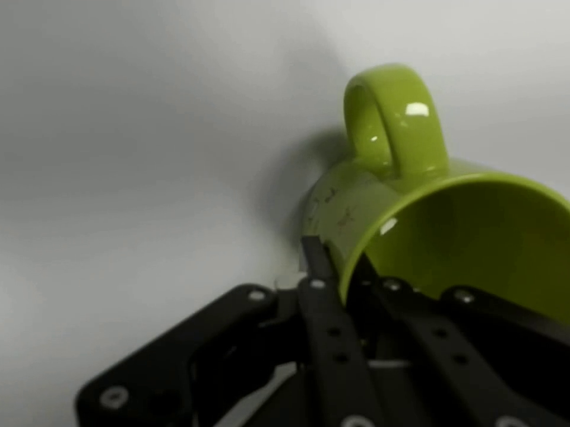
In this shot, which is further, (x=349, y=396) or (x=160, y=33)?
(x=160, y=33)

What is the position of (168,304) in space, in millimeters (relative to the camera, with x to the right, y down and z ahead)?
(-65, 51, 240)

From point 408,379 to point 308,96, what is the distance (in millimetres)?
148

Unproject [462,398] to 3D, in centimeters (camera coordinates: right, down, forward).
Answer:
(3.1, 3.2, 7.8)

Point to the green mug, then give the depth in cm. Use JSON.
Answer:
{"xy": [483, 231], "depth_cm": 19.1}

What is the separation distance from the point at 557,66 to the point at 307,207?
5.33 inches

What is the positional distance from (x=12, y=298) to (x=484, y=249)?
239 millimetres

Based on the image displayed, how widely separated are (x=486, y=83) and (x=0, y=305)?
0.909 ft

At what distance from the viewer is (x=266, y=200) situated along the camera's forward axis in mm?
225

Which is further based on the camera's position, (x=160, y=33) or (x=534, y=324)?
(x=160, y=33)

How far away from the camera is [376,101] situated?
0.495ft

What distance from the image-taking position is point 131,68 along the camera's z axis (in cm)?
19.6

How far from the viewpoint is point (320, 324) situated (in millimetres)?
102

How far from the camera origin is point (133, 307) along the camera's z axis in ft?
0.781

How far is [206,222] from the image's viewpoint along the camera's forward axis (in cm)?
22.5

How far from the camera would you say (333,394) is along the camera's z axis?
0.077 meters

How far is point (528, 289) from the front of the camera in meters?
0.172
